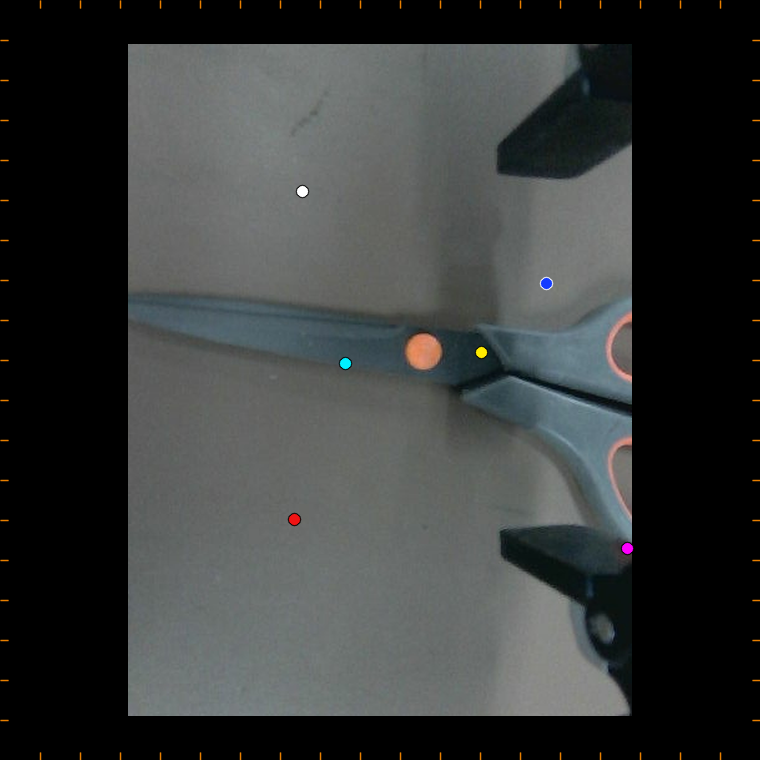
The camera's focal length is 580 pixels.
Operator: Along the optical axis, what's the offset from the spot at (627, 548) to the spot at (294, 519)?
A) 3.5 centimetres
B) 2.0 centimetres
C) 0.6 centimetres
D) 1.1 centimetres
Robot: A
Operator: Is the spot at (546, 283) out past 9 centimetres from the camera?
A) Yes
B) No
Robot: A
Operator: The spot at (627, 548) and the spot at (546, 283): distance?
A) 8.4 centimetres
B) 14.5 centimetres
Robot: A
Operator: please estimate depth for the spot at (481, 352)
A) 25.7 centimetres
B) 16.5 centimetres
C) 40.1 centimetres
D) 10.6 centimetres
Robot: B
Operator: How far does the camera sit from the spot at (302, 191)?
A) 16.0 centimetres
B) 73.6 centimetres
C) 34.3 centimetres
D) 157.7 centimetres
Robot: A
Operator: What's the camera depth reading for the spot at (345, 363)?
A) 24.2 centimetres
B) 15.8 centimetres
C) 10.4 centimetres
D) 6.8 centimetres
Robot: B
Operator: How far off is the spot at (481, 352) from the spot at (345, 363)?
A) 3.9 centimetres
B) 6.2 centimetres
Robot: A
